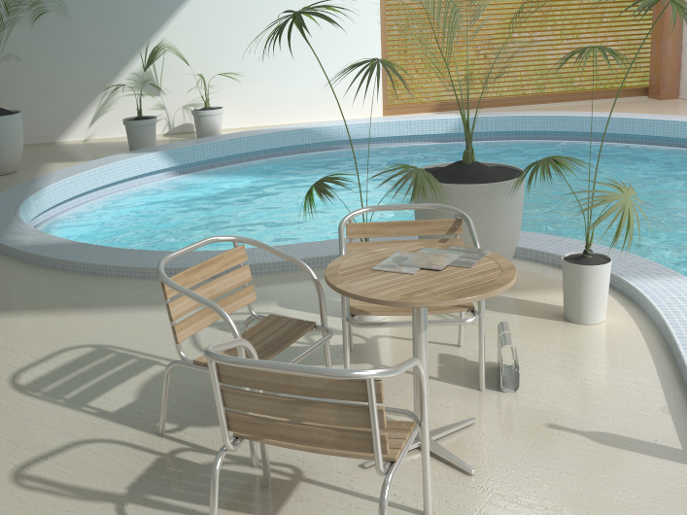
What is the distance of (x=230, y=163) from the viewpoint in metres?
10.5

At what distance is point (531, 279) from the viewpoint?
524 centimetres

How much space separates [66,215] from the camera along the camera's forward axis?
8.31 m

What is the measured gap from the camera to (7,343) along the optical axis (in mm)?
4543

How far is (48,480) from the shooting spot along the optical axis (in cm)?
324

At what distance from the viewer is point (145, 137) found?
10159mm

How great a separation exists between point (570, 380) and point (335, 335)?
1.21 metres

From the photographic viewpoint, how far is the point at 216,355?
8.20 ft

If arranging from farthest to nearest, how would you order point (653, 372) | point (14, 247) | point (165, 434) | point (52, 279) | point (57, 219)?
point (57, 219), point (14, 247), point (52, 279), point (653, 372), point (165, 434)

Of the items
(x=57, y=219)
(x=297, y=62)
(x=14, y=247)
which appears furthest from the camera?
(x=297, y=62)

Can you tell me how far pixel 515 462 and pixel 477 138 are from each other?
8444 millimetres

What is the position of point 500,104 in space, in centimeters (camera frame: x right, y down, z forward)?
(226, -220, 1241)

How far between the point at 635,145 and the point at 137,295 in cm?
738

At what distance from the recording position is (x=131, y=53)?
1088 cm

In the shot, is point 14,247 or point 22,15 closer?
point 14,247

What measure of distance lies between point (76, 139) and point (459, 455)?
8.91 meters

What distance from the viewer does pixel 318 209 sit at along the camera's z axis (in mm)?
8148

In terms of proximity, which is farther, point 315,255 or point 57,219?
point 57,219

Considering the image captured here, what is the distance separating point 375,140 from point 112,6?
12.4ft

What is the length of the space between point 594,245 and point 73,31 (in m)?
7.63

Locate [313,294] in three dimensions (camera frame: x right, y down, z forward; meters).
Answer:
(-0.18, 0.22, 5.11)

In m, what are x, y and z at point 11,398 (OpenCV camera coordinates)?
(-1.52, 0.65, 3.91)

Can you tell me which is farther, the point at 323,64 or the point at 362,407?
the point at 323,64
